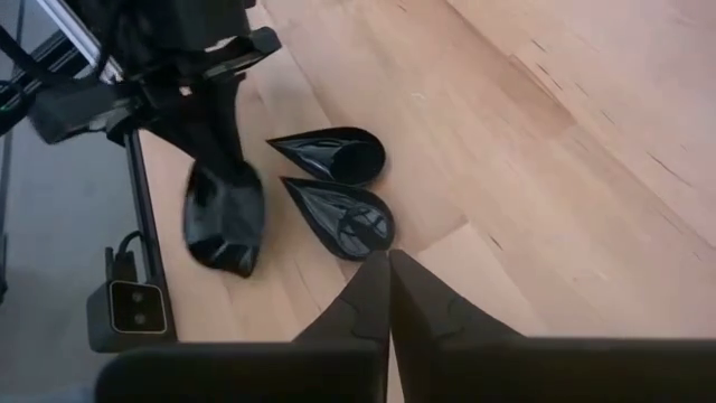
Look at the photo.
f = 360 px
[request] So how far away from us is point (93,221) in this picture, in centimetres?
[reply] 39.1 cm
[request] If you measured from the camera, would point (620,111) or the rounded dish at pixel (225,218) be closer?
[reply] point (620,111)
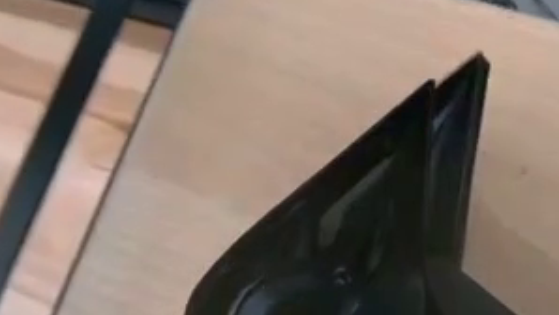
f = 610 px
[request] So how far away from us is point (62,32) in this picture, in centimetres?
[reply] 42.0 cm
[request] If you measured from the camera, would point (231,74) or point (147,75) be closer?
[reply] point (231,74)
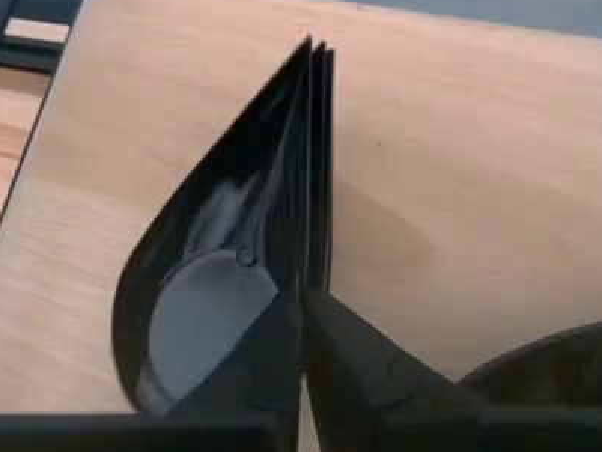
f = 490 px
[request] So how far away from us is point (426,67) in this picture, in centimetres?
[reply] 14.7 cm
[request] If you measured from the camera, would point (519,201) or point (187,83) be closer?
[reply] point (519,201)
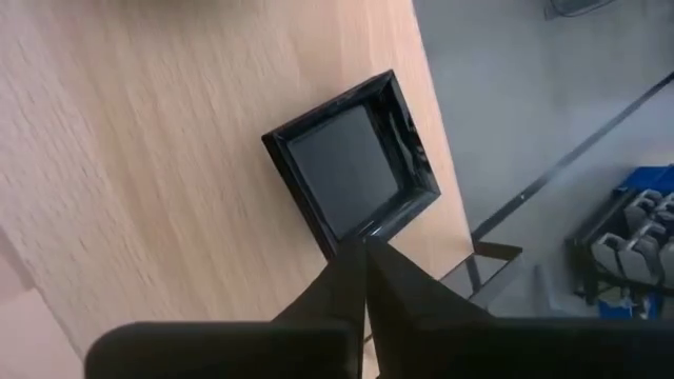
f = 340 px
[request] So how far away from us is the small glossy black square plate at pixel (353,167) in this picture, in centimetres?
[reply] 15.2 cm
[request] If you measured from the camera, would point (599,280) or point (303,236) be closer?
[reply] point (303,236)
